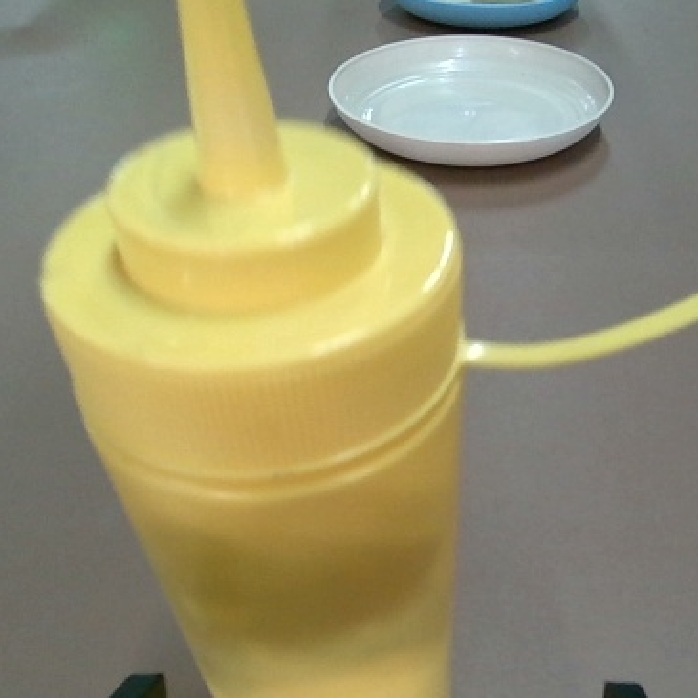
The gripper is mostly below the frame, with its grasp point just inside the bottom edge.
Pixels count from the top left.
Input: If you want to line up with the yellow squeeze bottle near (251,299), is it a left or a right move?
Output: left
